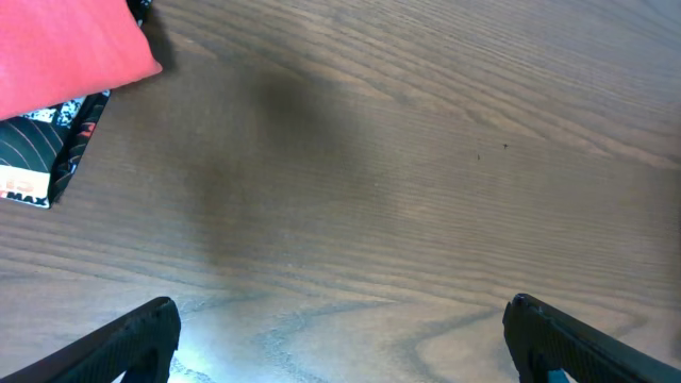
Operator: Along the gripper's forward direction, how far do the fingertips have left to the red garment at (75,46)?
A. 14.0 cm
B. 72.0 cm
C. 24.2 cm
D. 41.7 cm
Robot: A
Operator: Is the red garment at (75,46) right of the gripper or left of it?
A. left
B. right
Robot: A
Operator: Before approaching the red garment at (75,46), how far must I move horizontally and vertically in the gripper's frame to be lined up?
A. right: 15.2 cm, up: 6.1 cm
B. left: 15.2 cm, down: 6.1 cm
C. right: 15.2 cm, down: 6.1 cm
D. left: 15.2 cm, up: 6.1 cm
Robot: D
